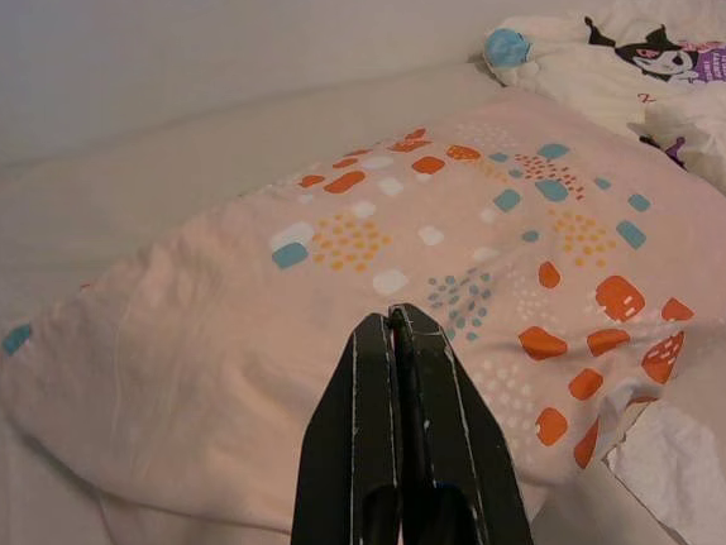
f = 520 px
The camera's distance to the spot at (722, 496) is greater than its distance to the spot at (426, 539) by 14 inches.
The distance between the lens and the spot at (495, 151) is 19 inches.
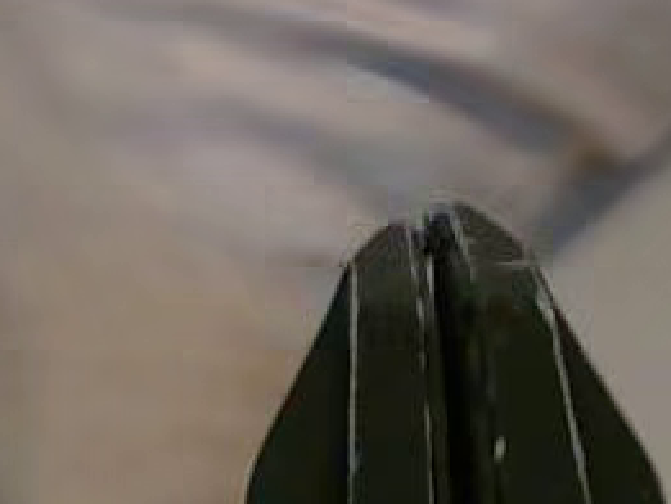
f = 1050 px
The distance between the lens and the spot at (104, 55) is 9 inches.
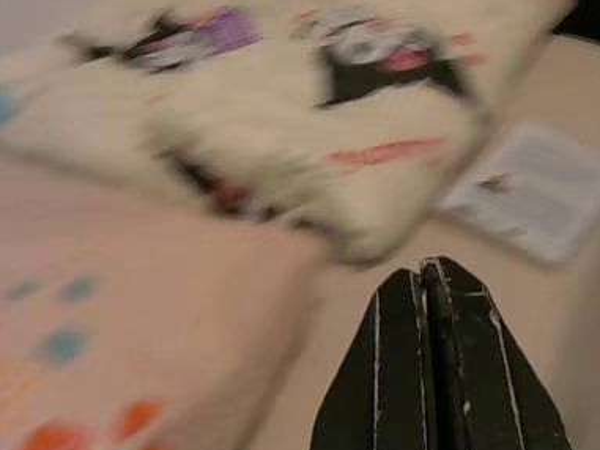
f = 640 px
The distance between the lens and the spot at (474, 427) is 3 inches.
